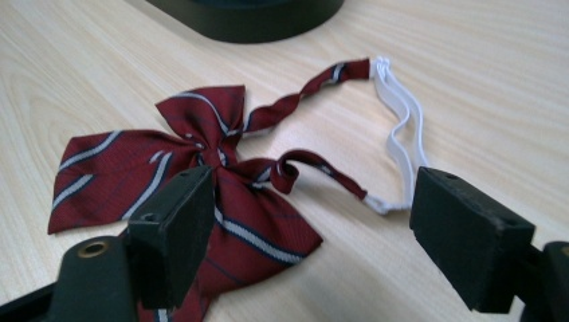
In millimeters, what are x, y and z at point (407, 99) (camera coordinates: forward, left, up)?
(181, -77, 38)

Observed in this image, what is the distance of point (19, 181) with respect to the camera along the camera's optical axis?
0.580 feet

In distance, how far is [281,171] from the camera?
14.8 centimetres

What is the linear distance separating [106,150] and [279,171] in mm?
111

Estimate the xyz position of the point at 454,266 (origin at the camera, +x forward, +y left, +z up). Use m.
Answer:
(0.077, -0.045, -0.028)

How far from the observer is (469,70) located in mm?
193

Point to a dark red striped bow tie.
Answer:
(212,153)

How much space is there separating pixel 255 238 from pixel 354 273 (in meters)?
0.048

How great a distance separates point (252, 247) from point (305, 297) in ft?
0.104

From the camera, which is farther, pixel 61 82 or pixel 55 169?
pixel 61 82

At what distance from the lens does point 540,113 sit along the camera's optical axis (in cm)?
16.9

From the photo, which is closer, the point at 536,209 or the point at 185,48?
the point at 536,209

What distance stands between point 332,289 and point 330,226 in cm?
2.9

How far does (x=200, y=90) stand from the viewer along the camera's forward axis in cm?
19.3

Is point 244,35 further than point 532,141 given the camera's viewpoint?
Yes

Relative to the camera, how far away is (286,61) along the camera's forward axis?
21.5 cm

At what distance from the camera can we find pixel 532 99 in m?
0.175

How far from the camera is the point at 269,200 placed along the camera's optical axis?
0.496ft
